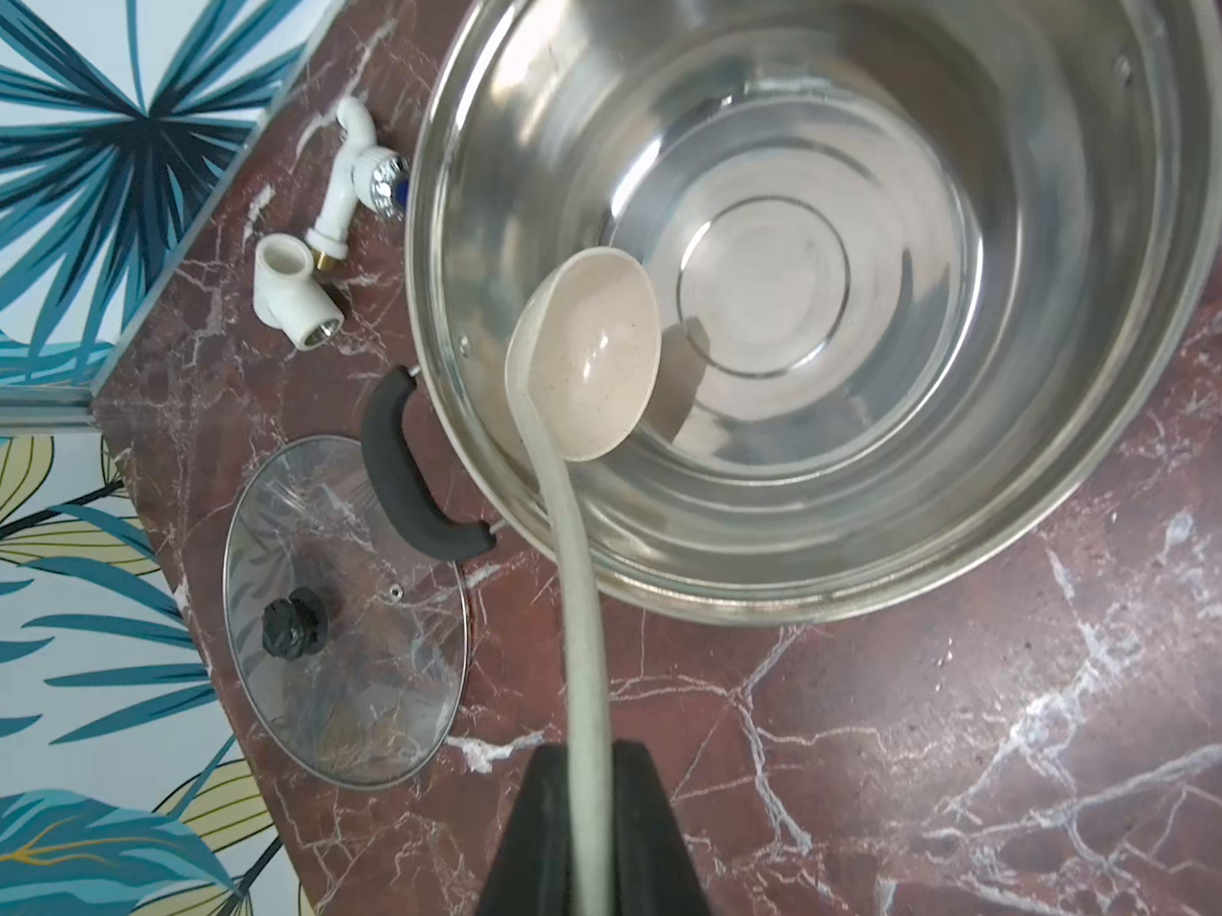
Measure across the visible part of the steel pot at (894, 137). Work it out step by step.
Physical size ~ 25.5 cm
Edge pixels: (407, 274), (1206, 274)
Apparent size = 1206 - 407 = 799 px
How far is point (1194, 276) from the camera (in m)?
0.15
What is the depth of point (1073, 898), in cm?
25.8
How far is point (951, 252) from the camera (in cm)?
26.5
